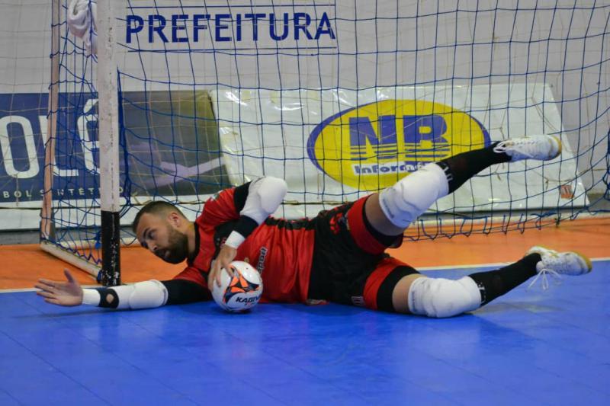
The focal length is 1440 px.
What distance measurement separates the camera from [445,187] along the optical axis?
6.90 metres

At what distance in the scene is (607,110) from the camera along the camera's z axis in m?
15.0

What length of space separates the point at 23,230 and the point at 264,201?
18.3 feet

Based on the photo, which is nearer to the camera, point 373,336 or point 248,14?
point 373,336

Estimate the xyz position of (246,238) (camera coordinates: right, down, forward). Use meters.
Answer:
(-0.29, 0.18, 7.22)

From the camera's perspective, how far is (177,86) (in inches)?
571

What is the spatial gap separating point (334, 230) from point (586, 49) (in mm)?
9560

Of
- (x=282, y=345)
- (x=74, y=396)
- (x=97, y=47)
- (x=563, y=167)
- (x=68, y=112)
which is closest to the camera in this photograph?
(x=74, y=396)

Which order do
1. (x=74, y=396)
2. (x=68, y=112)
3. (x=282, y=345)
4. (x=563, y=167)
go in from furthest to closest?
(x=563, y=167) > (x=68, y=112) > (x=282, y=345) > (x=74, y=396)

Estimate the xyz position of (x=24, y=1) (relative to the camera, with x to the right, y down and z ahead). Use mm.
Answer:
(-2743, -1965, 14037)

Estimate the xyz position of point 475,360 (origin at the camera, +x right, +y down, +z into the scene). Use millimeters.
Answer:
(704, 652, 5942)

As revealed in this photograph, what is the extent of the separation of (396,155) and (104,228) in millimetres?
5999

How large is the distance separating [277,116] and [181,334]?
24.6 ft

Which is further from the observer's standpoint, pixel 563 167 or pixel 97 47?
pixel 563 167

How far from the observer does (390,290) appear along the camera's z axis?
7210 millimetres

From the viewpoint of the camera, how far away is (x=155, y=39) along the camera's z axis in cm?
1446

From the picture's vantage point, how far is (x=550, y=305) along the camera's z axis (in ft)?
25.0

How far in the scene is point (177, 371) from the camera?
576 cm

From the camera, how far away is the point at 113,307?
7367mm

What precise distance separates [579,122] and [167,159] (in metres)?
5.01

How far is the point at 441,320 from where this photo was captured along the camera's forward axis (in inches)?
278

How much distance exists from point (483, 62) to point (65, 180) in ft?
17.3

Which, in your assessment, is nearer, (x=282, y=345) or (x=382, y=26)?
(x=282, y=345)
